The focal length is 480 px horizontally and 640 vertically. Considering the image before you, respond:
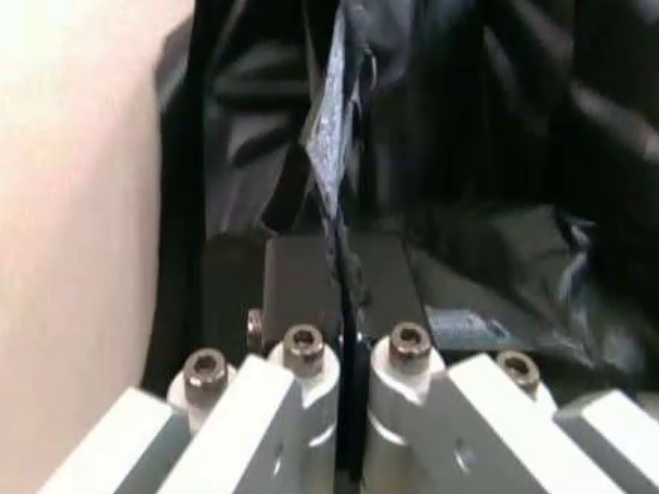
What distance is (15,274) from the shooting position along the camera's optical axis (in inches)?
10.52

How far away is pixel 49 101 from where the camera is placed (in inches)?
10.09

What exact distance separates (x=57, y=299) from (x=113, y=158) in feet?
0.247

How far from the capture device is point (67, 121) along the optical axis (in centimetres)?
26.4

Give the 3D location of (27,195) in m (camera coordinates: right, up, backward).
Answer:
(-0.175, 0.022, -0.261)

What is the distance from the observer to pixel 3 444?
28.7 cm

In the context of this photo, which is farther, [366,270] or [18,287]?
[18,287]

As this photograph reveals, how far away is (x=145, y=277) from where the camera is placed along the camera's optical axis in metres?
0.321

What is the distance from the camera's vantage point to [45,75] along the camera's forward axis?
251 millimetres

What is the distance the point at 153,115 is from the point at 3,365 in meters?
0.147

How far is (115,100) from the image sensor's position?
278 mm

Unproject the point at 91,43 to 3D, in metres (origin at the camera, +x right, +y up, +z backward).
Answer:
(-0.138, 0.088, -0.262)

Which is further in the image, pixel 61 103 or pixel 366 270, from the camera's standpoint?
pixel 61 103

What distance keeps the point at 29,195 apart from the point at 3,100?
42 millimetres

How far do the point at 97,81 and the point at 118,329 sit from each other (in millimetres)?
126

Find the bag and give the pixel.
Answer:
[330, 128]

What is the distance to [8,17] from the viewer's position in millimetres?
234

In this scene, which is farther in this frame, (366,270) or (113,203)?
(113,203)
